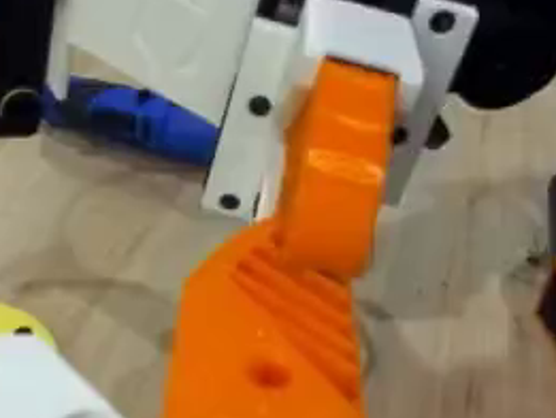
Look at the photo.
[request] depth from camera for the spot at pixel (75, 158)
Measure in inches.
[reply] 21.5
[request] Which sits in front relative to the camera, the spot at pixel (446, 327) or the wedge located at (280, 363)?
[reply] wedge located at (280, 363)
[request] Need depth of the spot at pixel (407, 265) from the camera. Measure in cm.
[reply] 49.7
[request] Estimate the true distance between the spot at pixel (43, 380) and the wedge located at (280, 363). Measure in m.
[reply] 0.044
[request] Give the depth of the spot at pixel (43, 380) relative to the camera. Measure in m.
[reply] 0.137
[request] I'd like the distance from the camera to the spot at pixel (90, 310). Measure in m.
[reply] 0.415
